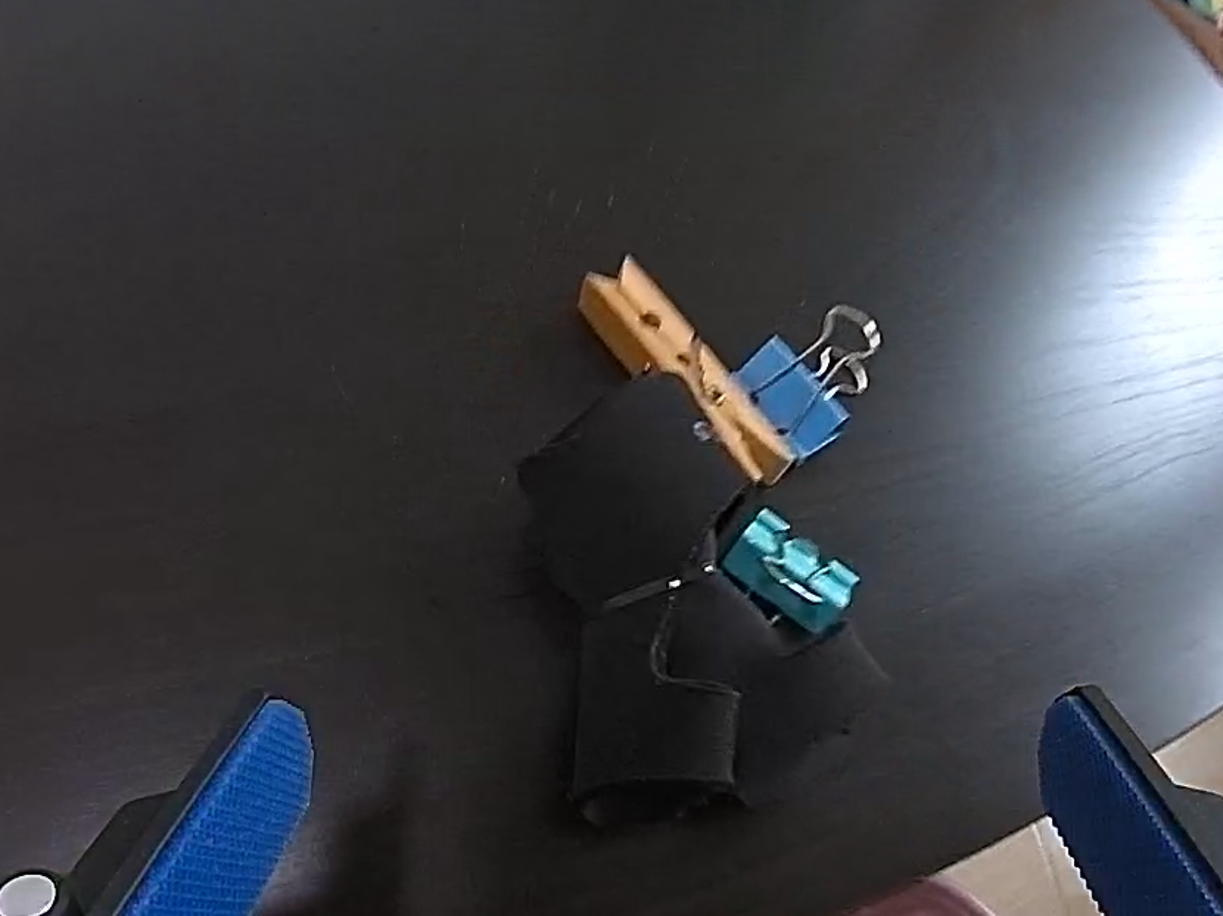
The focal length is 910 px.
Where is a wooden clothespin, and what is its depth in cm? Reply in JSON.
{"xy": [635, 318], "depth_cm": 19.5}
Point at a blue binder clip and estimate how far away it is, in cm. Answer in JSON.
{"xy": [792, 385], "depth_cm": 20.0}
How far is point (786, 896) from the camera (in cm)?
15.7
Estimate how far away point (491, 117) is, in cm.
22.9
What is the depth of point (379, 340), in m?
0.19
